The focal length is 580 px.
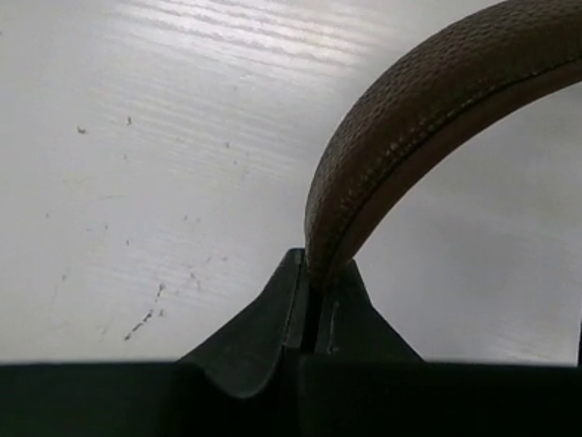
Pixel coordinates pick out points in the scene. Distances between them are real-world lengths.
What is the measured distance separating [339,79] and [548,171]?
11.4 centimetres

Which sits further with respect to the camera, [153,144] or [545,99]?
[153,144]

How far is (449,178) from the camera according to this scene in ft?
0.941

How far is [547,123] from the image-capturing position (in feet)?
0.900

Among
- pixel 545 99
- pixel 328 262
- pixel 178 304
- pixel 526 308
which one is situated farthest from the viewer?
pixel 178 304

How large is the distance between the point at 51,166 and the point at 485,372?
1.026ft

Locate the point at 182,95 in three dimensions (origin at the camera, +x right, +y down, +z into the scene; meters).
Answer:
(-0.053, -0.062, 0.295)

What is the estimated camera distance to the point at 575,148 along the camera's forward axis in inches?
10.82

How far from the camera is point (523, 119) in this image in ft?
0.905

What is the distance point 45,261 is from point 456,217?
0.723 feet

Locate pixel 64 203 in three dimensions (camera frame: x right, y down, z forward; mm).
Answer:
(-118, -8, 317)

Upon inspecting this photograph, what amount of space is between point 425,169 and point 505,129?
19.5 cm

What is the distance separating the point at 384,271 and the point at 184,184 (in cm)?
11.3

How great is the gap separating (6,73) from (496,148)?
0.818 feet

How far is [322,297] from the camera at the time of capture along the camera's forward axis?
0.369 ft

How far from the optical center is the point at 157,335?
0.328 metres

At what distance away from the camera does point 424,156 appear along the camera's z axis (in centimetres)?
10.3

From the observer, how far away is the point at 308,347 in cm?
9.0

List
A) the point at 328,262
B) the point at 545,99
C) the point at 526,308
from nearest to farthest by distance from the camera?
the point at 328,262, the point at 545,99, the point at 526,308

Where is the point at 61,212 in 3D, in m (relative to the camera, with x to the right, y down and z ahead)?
(-0.120, -0.003, 0.318)

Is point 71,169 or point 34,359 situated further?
point 34,359

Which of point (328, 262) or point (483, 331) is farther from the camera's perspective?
point (483, 331)

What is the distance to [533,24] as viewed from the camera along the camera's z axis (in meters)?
0.101
